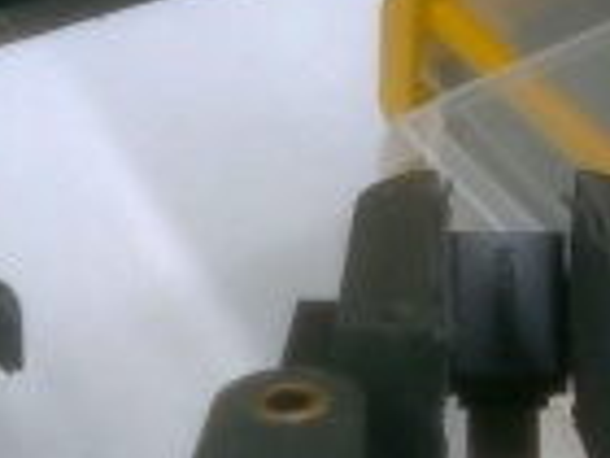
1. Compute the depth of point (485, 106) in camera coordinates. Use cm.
18.3
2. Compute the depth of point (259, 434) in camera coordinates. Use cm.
6.5
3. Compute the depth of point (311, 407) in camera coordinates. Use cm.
6.8
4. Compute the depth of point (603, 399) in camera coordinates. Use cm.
7.8
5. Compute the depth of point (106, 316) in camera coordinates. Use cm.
39.6
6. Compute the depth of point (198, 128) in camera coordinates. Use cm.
47.2
